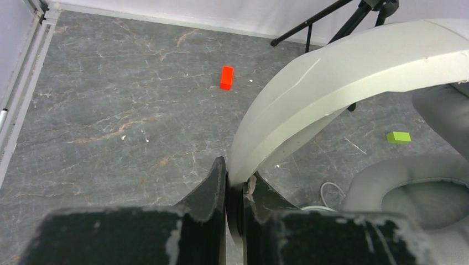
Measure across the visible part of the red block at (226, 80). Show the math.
True span ≈ 5.6 cm
Edge pixels: (225, 89), (228, 66)
Span in the image = √((228 − 225)² + (89 − 66)²) = 23 px
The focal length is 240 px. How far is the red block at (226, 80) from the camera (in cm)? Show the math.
Depth = focal length × true span / span in the image = 240 × 5.6 / 23 = 58.4 cm
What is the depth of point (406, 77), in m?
0.07
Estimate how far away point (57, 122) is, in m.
0.47
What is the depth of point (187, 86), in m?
0.56
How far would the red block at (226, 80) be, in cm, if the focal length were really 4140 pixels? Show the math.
Depth = focal length × true span / span in the image = 4140 × 5.6 / 23 = 1008.0 cm
